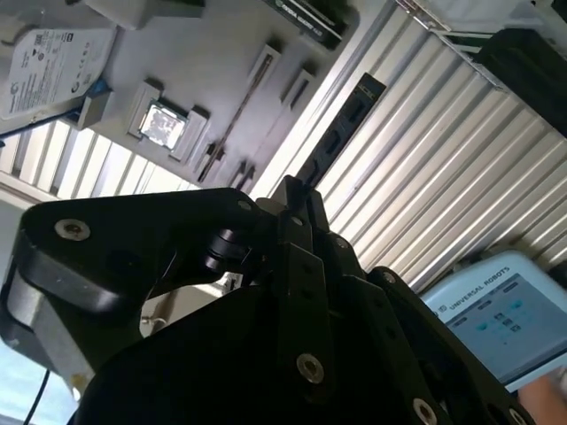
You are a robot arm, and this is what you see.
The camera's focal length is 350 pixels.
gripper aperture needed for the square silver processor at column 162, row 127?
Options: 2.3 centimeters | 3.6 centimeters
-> 3.6 centimeters
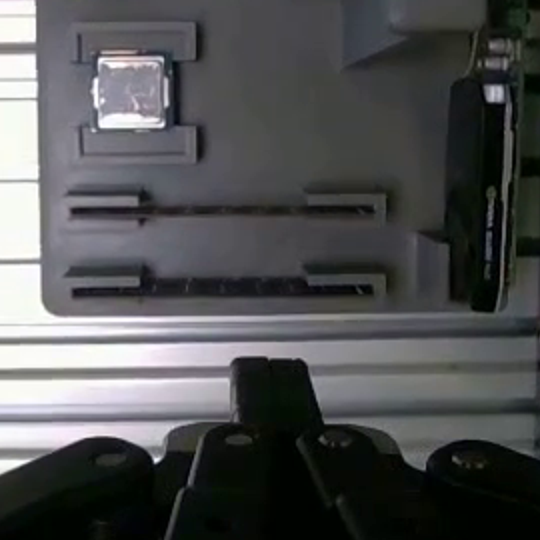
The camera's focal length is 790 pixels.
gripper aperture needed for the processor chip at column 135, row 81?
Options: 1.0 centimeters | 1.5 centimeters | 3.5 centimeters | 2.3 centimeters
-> 3.5 centimeters
